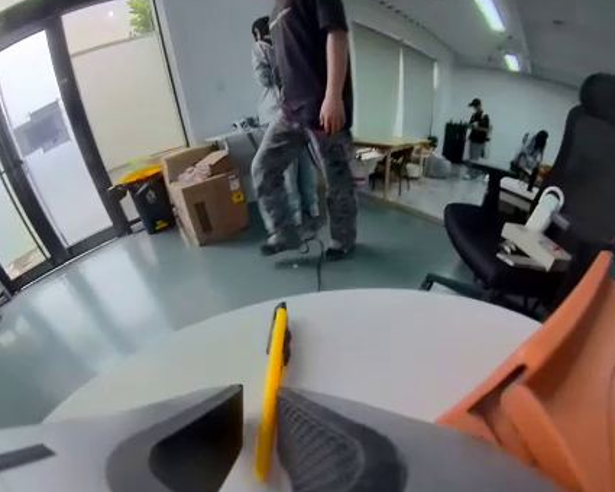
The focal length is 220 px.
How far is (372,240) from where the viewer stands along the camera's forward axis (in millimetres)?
1782

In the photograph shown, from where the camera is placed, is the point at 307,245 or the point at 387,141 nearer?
the point at 307,245

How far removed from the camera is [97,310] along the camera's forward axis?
1076 mm

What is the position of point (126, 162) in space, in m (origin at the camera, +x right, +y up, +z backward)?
(-1.836, 0.972, -1.812)

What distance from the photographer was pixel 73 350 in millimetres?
774

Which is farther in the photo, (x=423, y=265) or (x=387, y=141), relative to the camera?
(x=387, y=141)

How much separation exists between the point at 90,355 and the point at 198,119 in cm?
226.8

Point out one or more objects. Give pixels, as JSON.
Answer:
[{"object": "orange box", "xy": [601, 423]}, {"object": "utility knife", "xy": [275, 359]}, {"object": "round white table", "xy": [389, 334]}]

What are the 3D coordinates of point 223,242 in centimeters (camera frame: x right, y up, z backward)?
(-70.2, 4.4, -176.2)

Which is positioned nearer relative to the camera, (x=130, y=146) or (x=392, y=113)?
(x=130, y=146)

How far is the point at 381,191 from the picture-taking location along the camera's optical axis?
3.268 m

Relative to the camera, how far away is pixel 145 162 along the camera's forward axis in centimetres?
194.9

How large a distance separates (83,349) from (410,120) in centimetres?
605.3

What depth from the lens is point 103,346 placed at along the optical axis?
846 mm

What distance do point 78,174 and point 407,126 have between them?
555.0 centimetres

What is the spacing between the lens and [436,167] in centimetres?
416.5

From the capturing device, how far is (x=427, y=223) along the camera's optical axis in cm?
208.5

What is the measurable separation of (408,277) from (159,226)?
7.807ft
